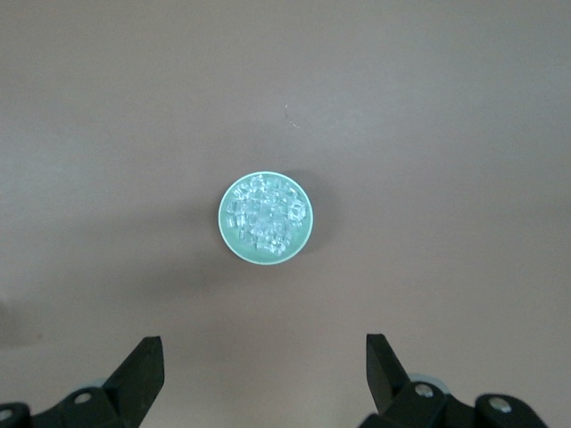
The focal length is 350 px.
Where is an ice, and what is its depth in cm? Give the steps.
Position in the image: (265, 215)
Edge pixels: (230, 199), (300, 225)
Apparent size = sqrt((300 - 230)**2 + (225 - 199)**2) = 75 px
Physical size ~ 10.7 cm
Distance = focal length * physical size / apparent size = 350 * 10.7 / 75 = 49.9 cm
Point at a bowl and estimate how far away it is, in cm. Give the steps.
Position in the image: (234, 242)
Edge pixels: (218, 218), (313, 218)
Apparent size = 313 - 218 = 95 px
Physical size ~ 13.6 cm
Distance = focal length * physical size / apparent size = 350 * 13.6 / 95 = 50.1 cm
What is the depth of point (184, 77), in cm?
50.6
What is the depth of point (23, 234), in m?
0.55
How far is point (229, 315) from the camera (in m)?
0.57
